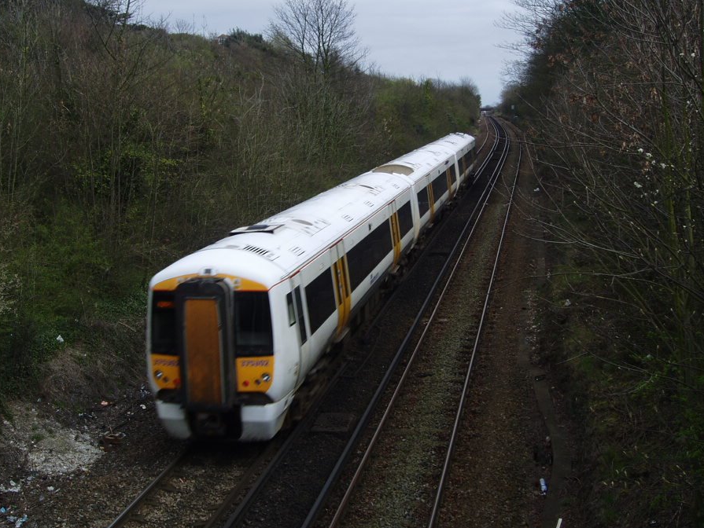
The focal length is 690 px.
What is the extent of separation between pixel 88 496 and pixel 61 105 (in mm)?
9569

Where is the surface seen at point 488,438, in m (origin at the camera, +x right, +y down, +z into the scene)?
(1.91, 2.46, 9.71)

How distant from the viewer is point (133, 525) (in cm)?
737

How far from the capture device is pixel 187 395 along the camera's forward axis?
8.20 m

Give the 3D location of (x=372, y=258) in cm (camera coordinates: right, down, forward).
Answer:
(39, -12, 1322)

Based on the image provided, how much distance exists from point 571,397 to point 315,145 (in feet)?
53.3

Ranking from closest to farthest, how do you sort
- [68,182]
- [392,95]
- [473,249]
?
[68,182] → [473,249] → [392,95]

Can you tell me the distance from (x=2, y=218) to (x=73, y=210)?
2155 millimetres

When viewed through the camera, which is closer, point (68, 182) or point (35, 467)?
point (35, 467)

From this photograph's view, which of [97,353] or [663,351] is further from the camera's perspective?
[97,353]

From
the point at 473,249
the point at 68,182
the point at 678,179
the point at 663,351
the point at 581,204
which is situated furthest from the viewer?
the point at 473,249

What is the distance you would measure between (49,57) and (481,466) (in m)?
12.9

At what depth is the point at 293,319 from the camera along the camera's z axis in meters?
8.86

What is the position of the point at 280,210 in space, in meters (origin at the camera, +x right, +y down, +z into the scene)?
(-1.93, -1.45, 18.42)

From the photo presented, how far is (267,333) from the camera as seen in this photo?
8.33 meters

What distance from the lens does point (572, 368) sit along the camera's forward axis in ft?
36.8

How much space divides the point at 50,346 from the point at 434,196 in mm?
12945

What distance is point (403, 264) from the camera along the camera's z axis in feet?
55.8

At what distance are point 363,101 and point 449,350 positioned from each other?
72.0 feet

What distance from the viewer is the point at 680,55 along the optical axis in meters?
5.22

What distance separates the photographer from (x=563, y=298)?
1452 cm

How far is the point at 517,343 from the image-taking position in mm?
13307

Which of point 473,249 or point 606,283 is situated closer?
point 606,283
